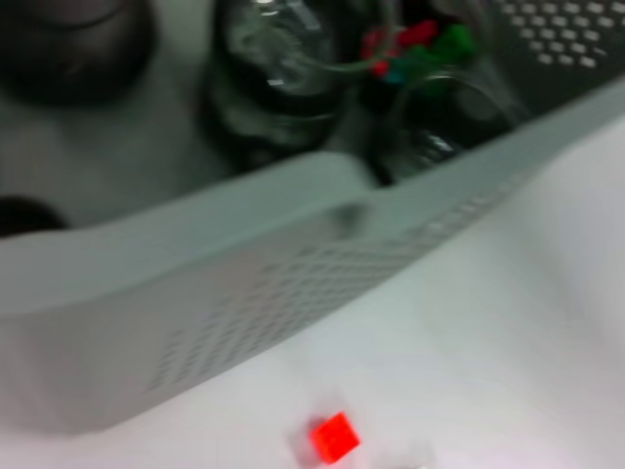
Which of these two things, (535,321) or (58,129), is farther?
(535,321)

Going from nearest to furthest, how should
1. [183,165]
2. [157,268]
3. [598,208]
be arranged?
[157,268], [183,165], [598,208]

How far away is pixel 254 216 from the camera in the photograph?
0.087 m

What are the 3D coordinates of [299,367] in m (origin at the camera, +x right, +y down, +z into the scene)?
(-0.003, 0.059, 0.273)

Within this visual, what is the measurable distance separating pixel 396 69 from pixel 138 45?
13.8 centimetres

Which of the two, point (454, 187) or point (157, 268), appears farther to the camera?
point (454, 187)

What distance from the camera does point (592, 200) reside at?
37.4cm

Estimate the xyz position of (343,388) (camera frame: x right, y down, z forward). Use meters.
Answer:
(0.017, 0.069, 0.275)

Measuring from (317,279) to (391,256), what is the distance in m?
0.051

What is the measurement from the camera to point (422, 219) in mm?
136

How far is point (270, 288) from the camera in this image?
6.19 inches

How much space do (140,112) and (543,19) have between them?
0.233 m

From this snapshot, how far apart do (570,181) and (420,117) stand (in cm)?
12.0

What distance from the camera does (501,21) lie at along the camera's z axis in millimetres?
367

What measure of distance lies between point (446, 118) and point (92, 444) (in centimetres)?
23.3

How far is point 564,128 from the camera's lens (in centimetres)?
16.1

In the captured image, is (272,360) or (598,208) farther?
(598,208)

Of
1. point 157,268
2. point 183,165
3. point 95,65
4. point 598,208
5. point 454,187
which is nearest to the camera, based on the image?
point 157,268

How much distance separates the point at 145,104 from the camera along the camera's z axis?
30.4cm

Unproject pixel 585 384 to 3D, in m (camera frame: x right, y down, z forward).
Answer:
(0.146, 0.076, 0.314)

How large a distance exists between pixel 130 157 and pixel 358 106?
0.131 meters

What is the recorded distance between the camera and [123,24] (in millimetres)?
266

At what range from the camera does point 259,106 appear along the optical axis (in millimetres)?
258
